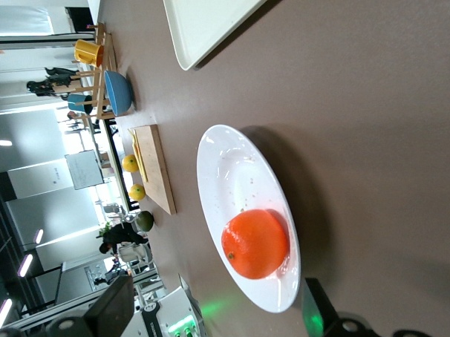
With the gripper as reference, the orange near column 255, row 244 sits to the right.
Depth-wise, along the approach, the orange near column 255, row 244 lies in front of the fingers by 118 mm.
